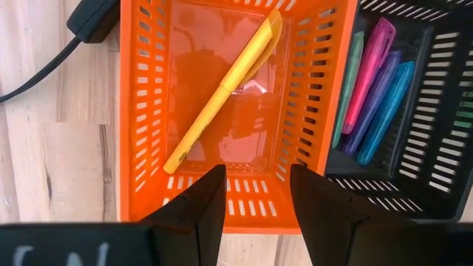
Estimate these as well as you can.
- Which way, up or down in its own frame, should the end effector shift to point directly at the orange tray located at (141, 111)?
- Up.
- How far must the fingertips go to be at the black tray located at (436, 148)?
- 15.9 cm.
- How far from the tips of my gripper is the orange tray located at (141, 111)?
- 7.5 cm.
